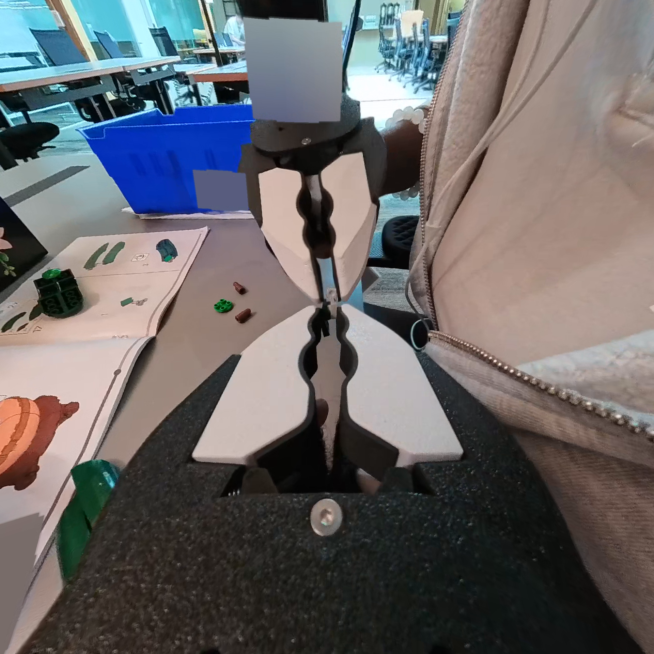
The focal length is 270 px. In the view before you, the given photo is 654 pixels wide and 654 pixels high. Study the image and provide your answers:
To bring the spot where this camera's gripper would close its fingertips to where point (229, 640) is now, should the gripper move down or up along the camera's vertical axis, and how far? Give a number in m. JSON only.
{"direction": "down", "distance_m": 0.052}

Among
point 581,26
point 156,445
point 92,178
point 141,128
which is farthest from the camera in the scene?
point 92,178

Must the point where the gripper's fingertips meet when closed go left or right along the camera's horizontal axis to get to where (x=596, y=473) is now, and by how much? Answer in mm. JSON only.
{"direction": "right", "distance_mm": 79}

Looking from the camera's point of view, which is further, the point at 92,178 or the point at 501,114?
the point at 92,178

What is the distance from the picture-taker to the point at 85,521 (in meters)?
0.134

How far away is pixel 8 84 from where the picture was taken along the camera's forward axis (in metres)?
1.500

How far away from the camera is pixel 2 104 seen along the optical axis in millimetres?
2006

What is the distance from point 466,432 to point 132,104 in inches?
163.19

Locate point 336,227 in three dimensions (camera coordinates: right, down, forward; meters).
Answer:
(0.005, -0.053, 0.145)

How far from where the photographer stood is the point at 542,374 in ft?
0.367

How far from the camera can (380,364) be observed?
9.0cm

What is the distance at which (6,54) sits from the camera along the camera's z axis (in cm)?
330.5

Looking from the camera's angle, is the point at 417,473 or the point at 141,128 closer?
the point at 417,473

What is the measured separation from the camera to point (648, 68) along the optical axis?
0.269 feet

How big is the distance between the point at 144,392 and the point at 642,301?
10.19 inches

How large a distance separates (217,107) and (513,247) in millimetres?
515

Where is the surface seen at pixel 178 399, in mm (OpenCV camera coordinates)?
(-104, 51, 192)

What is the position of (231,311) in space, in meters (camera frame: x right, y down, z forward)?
(-0.089, -0.014, 0.253)

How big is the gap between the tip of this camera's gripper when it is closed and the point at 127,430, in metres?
0.154

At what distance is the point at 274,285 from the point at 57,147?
16.330 ft

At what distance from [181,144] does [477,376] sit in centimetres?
39.3

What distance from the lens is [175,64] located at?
127.28 inches

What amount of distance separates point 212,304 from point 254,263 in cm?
7.3

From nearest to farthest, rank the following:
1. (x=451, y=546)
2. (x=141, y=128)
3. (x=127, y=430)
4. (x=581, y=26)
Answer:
(x=451, y=546), (x=581, y=26), (x=127, y=430), (x=141, y=128)

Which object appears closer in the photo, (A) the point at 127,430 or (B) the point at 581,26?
(B) the point at 581,26

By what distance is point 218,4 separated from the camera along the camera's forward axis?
14.775ft

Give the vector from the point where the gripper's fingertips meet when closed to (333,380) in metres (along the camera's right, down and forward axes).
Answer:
(0.004, 0.048, 0.054)
